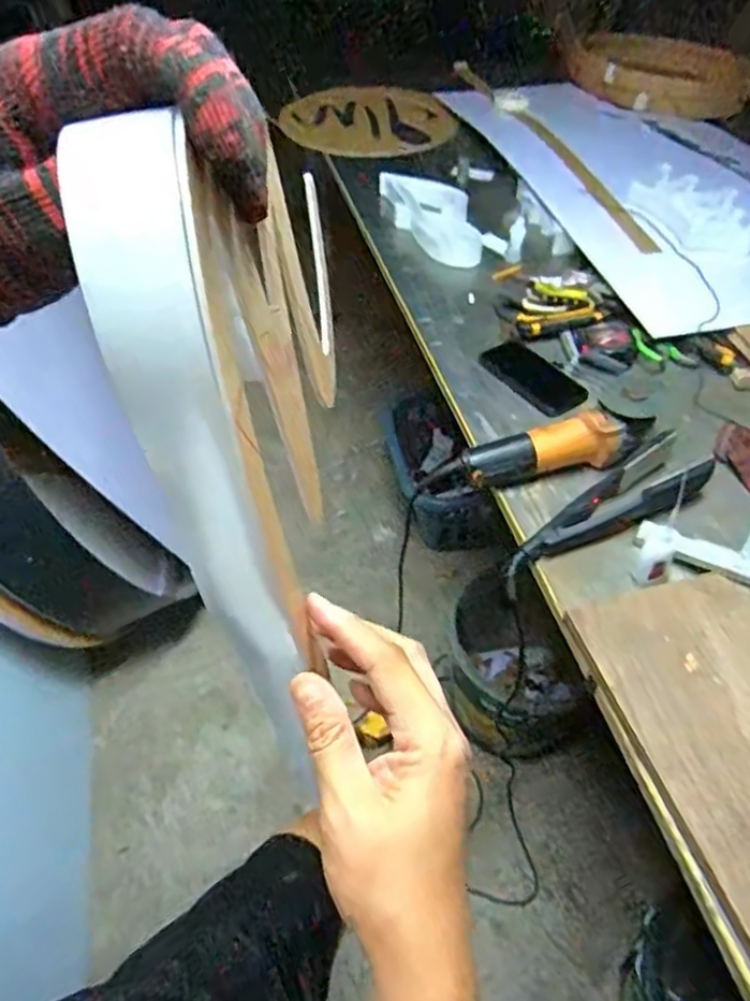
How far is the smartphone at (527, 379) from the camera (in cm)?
106.6
